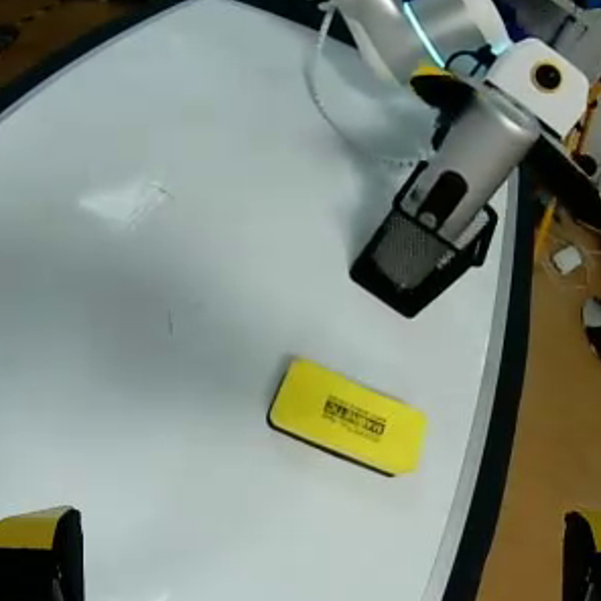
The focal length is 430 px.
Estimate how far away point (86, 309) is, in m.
0.284
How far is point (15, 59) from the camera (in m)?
1.300
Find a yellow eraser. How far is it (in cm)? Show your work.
Location: (319, 409)
Edges: (280, 389), (420, 451)
Apparent size = √((420 − 280)² + (451 − 389)²) = 153 px
True size ≈ 10.8 cm
Depth = focal length × true size / apparent size = 430 × 10.8 / 153 = 30.4 cm
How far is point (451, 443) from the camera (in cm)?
33.5
